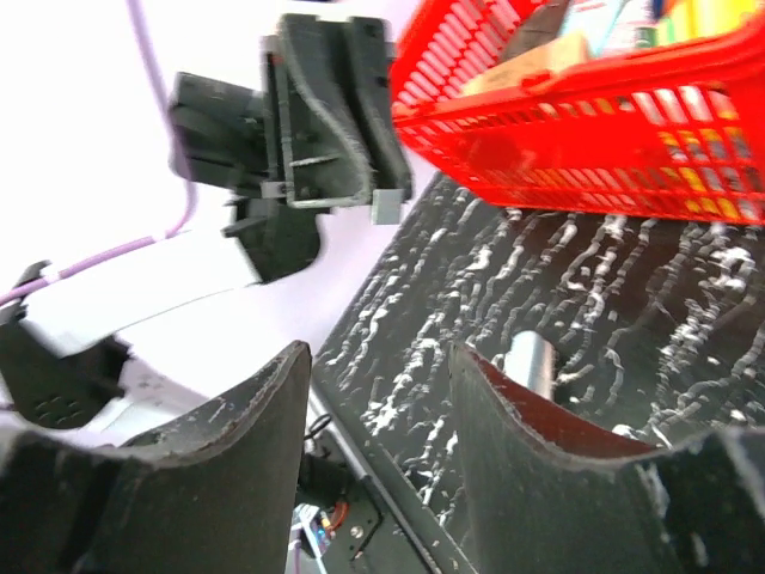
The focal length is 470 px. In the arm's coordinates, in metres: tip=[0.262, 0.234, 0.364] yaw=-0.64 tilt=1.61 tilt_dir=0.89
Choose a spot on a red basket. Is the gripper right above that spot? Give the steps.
Red basket: pixel (652, 132)
Where the gripper would land: (730, 558)
Gap right in the picture: about 0.109 m (as if seen from straight overhead; perspective puts the point's pixel left of the landing spot)
Gap up in the picture: about 0.237 m
Picture right, in the arm's axes = (cos(yaw), sin(yaw)) = (cos(-0.64), sin(-0.64)) = (0.802, -0.597)
Picture up, in the arm's axes = (-sin(yaw), cos(yaw)) = (0.597, 0.802)
Move = gap right * picture right + gap up * picture up = 0.109 * (0.802, -0.597) + 0.237 * (0.597, 0.802) = (0.229, 0.125) m
New position = tip + move = (0.262, 0.234) + (0.229, 0.125) = (0.491, 0.359) m
Distance to move = sqrt(0.229^2 + 0.125^2) = 0.261 m
Lined up (within 0.02 m)? 0.261 >= 0.02, so no
